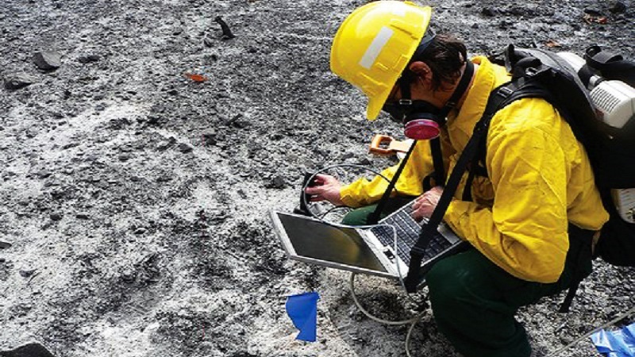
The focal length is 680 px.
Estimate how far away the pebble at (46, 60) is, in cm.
593.4
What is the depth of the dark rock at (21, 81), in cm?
566.4
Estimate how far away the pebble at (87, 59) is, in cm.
600.8
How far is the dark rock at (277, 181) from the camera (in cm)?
460.2
